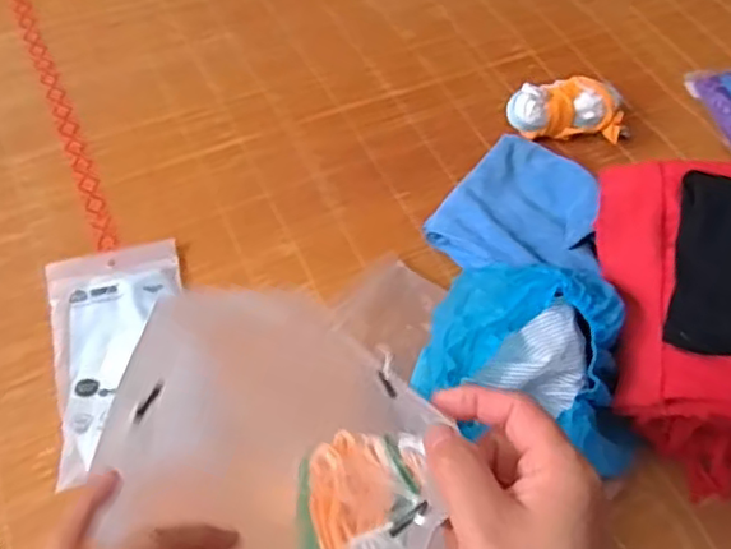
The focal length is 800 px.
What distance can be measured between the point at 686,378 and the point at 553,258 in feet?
0.575

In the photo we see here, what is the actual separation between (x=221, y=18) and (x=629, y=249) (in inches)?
24.24

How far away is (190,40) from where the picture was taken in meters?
0.977

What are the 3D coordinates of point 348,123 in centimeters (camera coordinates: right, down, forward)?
(-1.8, -16.8, 89.4)

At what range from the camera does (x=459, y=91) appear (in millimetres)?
921

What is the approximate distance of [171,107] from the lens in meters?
0.908

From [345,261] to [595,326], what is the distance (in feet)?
0.872

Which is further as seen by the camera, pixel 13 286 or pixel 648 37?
pixel 648 37

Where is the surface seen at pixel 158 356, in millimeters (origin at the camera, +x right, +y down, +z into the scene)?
(-137, 55, 541)

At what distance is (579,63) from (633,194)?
1.177ft

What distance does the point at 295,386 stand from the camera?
57.1 centimetres

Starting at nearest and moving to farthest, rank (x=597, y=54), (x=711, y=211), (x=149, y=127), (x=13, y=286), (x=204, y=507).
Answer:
(x=204, y=507) < (x=711, y=211) < (x=13, y=286) < (x=149, y=127) < (x=597, y=54)

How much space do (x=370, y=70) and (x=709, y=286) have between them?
50.1cm

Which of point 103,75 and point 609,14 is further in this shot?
point 609,14

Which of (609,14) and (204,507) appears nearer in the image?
(204,507)

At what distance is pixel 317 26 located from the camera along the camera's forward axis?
1018 millimetres

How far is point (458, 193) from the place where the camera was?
777 millimetres

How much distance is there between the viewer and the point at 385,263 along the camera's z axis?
0.743m

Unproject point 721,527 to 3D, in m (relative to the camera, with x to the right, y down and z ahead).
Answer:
(0.286, 0.203, 0.630)

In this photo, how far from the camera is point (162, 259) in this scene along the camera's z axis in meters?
0.764

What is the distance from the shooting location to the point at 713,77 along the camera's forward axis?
911 millimetres

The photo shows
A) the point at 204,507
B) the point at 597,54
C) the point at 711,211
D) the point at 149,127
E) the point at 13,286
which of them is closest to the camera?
the point at 204,507

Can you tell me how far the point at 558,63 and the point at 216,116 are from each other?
0.410m
